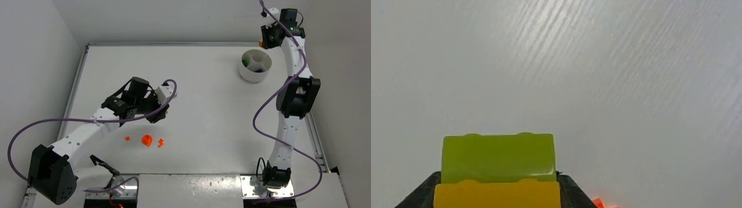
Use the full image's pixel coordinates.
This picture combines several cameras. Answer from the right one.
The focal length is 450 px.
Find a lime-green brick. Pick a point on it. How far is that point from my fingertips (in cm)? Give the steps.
Where the fingertips would meet: at (502, 184), depth ≈ 14.9 cm
Lime-green brick: at (497, 161), depth ≈ 12.2 cm
Forward = object depth - fingertip depth = 12.2 - 14.9 = -2.7 cm
Right of the fingertips ≈ 0.0 cm
Down from the fingertips ≈ -0.9 cm
Total distance = sqrt(forward^2 + right^2 + down^2) = sqrt((-2.7)^2 + 0.0^2 + (-0.9)^2) = 2.8 cm
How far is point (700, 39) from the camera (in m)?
0.276
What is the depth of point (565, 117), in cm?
28.3
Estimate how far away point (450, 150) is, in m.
0.124
